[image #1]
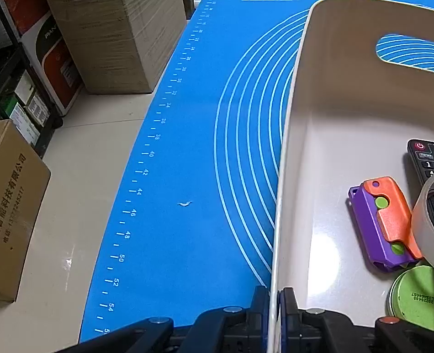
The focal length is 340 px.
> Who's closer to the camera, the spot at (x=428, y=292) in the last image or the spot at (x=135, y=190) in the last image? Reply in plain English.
The spot at (x=428, y=292) in the last image is closest.
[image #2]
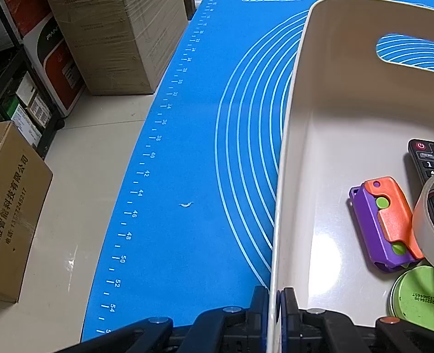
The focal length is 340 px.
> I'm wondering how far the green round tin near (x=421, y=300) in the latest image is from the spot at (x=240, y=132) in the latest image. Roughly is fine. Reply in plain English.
Around 21cm, point to point.
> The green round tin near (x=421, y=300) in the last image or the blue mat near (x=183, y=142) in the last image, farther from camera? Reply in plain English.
The blue mat is further away.
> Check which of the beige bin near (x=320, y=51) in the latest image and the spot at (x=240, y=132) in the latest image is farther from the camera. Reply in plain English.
That's the spot at (x=240, y=132) in the latest image.
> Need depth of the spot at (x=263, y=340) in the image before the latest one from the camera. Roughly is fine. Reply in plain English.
Approximately 9cm.
